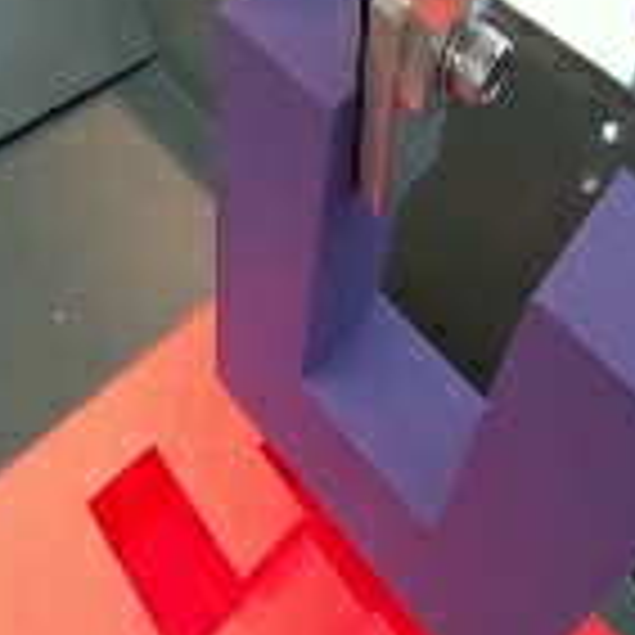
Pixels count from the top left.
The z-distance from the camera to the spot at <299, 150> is 13 centimeters.
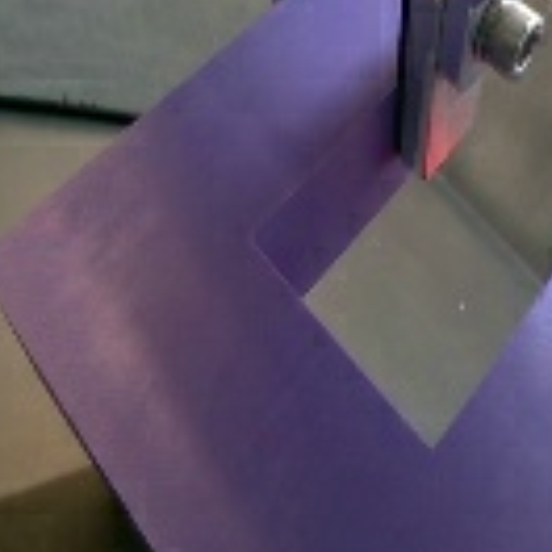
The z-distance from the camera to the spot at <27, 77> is 28 centimeters.
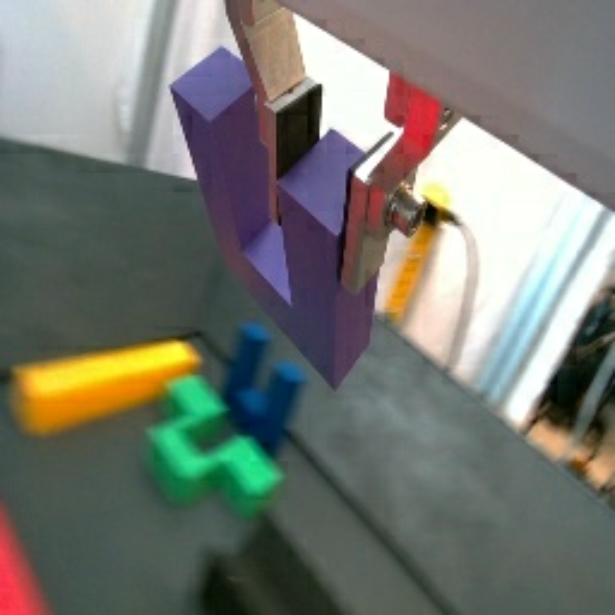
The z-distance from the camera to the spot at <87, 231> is 50 centimeters.
